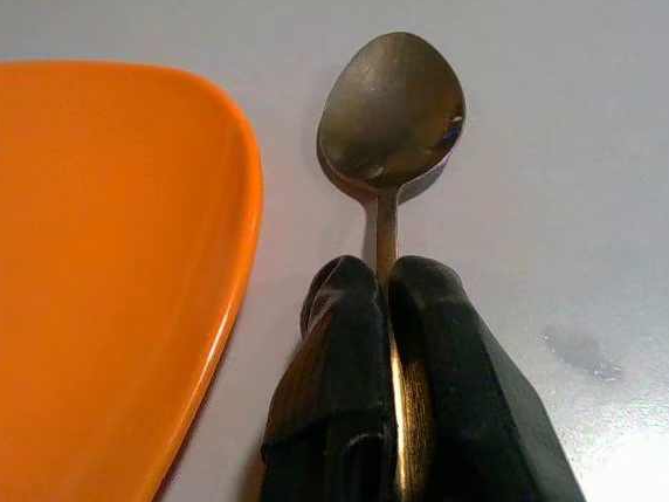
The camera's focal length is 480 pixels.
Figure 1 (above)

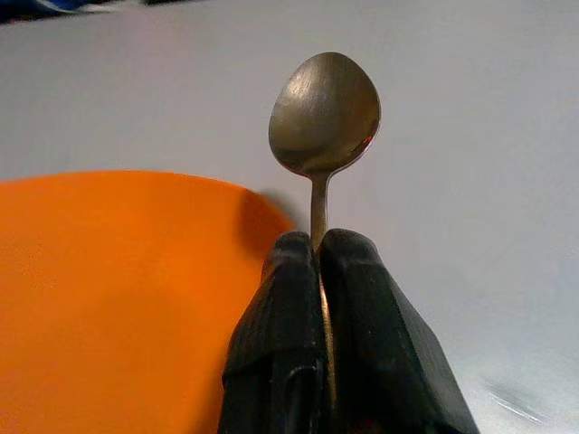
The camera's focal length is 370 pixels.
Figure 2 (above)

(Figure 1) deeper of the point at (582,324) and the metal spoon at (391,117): The metal spoon at (391,117).
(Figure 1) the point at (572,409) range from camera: 9.4 centimeters.
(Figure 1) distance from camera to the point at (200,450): 10.7 centimeters.
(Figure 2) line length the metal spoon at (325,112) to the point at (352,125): 1.1 centimeters.
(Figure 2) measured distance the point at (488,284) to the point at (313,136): 8.2 centimeters.
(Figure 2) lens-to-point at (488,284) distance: 13.1 centimeters.
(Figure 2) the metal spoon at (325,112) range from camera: 12.6 centimeters.
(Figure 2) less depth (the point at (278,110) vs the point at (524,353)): The point at (524,353).
